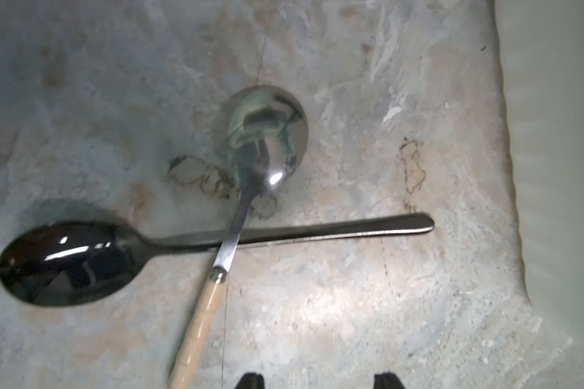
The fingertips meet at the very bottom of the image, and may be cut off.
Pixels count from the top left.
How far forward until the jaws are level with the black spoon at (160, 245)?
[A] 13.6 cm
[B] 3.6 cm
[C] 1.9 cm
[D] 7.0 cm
[D]
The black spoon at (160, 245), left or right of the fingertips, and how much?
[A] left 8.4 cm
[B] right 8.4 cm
[A]
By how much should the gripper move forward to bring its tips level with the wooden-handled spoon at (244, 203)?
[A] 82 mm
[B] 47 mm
[A]
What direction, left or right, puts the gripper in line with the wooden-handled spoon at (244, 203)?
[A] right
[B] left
[B]
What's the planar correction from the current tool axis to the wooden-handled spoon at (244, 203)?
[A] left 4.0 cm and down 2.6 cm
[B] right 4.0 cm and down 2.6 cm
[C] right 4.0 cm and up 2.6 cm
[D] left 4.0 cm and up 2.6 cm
[D]
